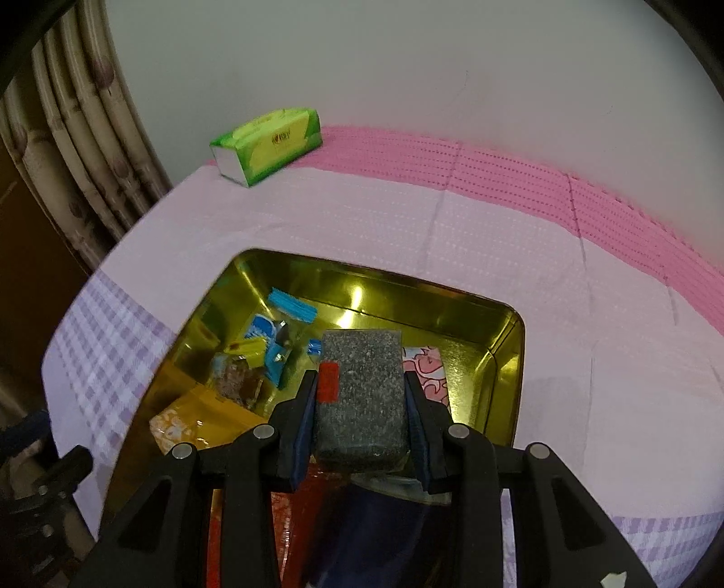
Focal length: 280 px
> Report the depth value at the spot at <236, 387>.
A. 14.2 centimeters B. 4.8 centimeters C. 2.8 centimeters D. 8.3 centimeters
A. 14.2 centimeters
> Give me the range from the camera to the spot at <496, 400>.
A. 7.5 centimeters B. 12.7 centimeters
B. 12.7 centimeters
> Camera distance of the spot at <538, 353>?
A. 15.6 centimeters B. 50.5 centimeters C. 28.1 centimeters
A. 15.6 centimeters
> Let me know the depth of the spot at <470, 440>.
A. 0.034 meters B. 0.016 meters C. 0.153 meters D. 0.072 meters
D. 0.072 meters
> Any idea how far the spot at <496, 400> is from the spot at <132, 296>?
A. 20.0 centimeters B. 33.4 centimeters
B. 33.4 centimeters
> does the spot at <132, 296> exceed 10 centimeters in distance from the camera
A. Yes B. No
A. Yes
